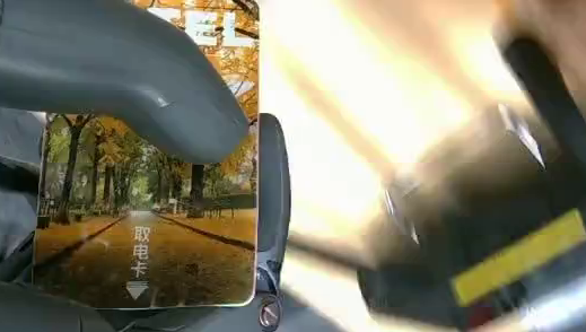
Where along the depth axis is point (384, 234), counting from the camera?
Roughly 14 in from the viewpoint.
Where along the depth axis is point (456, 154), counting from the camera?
Roughly 13 in from the viewpoint.
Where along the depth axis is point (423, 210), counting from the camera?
Roughly 13 in from the viewpoint.
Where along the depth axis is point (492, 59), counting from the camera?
Roughly 11 in from the viewpoint.
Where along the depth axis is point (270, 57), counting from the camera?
Roughly 10 in from the viewpoint.
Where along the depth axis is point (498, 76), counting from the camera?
Roughly 11 in from the viewpoint.
